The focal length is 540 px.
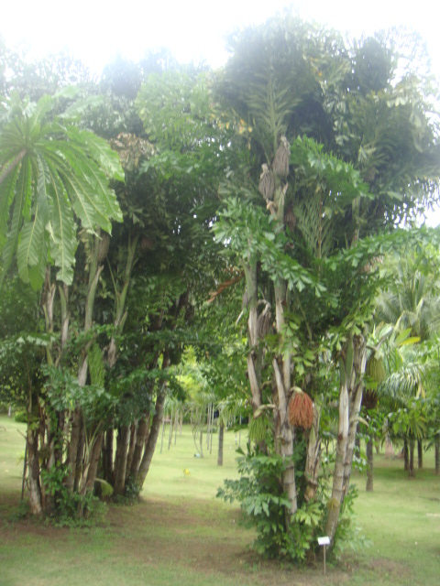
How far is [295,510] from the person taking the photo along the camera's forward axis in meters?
6.61

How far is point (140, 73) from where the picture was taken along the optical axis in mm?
10953

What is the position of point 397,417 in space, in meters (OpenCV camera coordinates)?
(2.47, 1.73, 7.51)

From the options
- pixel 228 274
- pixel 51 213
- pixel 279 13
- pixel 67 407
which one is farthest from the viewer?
pixel 228 274

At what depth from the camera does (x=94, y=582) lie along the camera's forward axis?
629 cm

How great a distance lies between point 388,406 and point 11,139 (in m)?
10.9

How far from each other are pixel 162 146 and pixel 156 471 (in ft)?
40.8

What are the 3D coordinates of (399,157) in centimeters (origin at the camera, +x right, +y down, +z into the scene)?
(251, -191, 757)

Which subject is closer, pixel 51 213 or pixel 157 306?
pixel 51 213

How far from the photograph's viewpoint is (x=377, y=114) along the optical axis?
7168 millimetres

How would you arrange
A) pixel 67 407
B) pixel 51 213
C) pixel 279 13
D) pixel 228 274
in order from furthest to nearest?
pixel 228 274 → pixel 67 407 → pixel 279 13 → pixel 51 213

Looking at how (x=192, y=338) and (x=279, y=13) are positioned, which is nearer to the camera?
(x=279, y=13)

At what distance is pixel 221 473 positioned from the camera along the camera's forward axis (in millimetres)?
18031

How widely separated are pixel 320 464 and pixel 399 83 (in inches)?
200

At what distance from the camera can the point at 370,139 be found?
7289 mm

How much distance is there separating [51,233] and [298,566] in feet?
16.1

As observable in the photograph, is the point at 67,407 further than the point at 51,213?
Yes

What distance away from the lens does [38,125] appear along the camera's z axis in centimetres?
471

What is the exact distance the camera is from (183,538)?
8.66 meters

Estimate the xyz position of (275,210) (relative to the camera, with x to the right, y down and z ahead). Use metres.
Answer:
(0.74, -1.10, 7.18)

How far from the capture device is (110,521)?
9594 mm

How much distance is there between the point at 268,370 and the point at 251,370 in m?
0.41

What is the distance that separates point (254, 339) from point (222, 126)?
10.1ft
